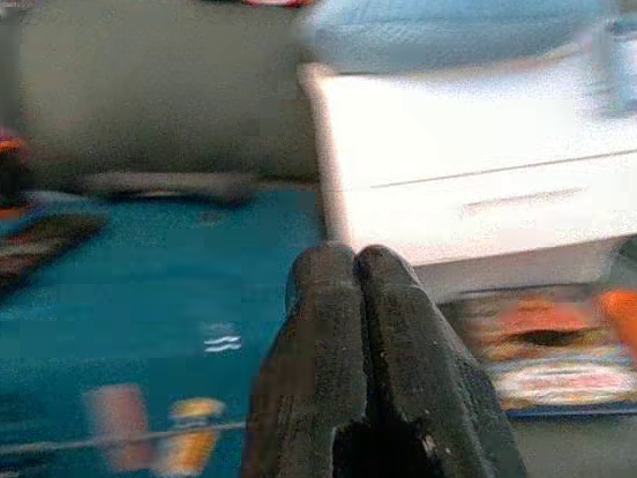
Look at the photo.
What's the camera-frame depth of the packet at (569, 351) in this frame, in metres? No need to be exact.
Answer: 0.47 m
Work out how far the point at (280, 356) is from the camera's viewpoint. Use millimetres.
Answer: 63 mm
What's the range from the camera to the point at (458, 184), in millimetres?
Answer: 466 mm
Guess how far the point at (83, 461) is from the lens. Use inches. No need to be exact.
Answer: 14 in
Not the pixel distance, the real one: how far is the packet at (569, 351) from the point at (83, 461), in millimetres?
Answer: 444 mm
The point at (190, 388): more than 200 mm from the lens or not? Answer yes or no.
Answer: Yes
